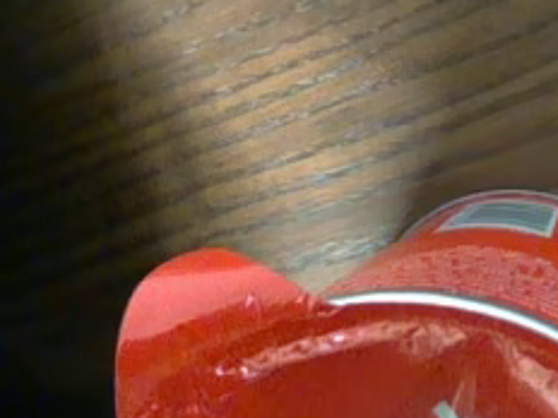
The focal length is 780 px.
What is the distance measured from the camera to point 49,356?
0.211m

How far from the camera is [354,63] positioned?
171 millimetres

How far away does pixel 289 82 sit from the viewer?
0.177 m

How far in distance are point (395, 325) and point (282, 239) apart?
114 mm

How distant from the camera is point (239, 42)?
0.180m

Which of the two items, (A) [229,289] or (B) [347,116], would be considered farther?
(B) [347,116]

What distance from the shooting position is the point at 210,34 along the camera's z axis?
183mm

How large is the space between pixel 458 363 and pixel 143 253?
5.46 inches

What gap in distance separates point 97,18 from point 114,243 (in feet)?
0.173

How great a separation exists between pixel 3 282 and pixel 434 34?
125mm

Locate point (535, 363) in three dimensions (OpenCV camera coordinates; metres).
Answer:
(0.022, 0.013, 0.065)

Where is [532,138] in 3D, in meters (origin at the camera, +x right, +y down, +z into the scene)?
(0.053, -0.015, 0.158)

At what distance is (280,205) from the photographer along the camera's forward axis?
0.181 metres

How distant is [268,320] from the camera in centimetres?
7.4

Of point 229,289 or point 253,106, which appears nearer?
point 229,289

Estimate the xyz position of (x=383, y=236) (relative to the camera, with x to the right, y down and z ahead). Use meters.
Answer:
(0.024, 0.006, 0.173)

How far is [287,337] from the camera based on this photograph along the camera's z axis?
0.237ft

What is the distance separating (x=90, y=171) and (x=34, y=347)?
0.160ft

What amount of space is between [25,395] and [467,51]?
142mm

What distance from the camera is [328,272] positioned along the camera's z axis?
0.179 metres
